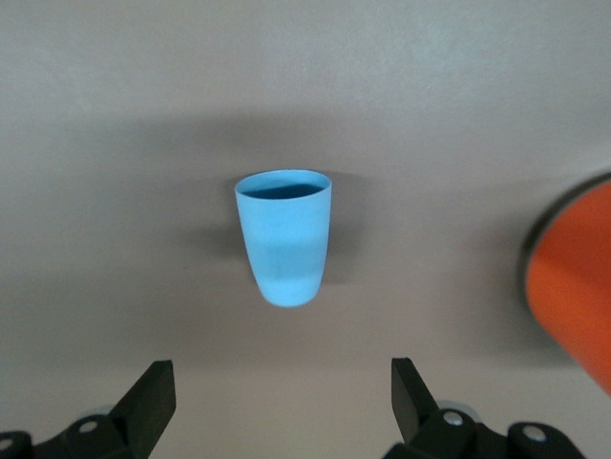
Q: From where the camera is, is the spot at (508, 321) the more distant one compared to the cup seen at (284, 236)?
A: Yep.
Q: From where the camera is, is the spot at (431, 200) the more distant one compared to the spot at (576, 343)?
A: Yep.
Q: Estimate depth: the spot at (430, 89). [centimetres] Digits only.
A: 29.3
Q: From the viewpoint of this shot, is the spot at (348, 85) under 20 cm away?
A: Nope.
